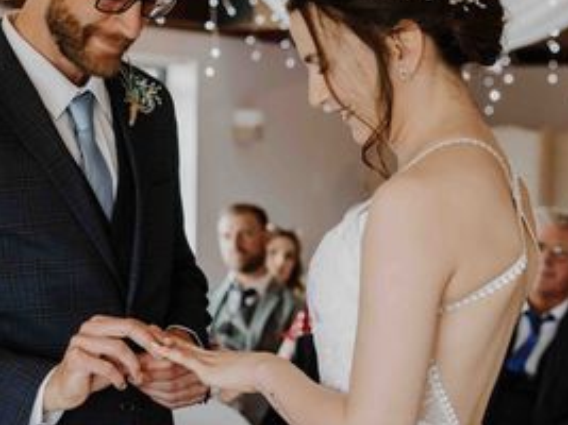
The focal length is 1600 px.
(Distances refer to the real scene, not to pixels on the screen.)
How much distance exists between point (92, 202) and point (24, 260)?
0.44 feet

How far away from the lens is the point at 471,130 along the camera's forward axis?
2.13 meters

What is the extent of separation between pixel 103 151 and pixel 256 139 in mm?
8909

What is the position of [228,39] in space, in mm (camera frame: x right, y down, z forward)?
(-384, -1191, 11155)

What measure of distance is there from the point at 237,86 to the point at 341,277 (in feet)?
29.5

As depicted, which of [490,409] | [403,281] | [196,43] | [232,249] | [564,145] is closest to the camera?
[403,281]

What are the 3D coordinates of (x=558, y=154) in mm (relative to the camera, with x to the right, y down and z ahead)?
(2342, -493, 13962)

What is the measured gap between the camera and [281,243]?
8172 mm

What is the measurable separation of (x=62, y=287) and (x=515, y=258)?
636 mm

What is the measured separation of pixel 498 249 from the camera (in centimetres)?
207

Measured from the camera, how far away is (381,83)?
216 centimetres

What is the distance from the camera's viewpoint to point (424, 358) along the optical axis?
6.57 feet

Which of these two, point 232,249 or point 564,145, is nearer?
point 232,249

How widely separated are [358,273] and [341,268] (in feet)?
0.12

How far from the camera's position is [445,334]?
2.09 m

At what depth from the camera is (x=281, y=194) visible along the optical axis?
1168cm

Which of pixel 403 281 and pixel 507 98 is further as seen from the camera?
pixel 507 98

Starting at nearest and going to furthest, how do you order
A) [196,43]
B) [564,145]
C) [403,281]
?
[403,281], [196,43], [564,145]

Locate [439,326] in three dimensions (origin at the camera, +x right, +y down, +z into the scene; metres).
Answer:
(0.20, 0.15, 2.08)

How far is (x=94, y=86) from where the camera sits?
8.01 ft

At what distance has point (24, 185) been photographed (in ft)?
7.38

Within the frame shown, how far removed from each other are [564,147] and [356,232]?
11.9m
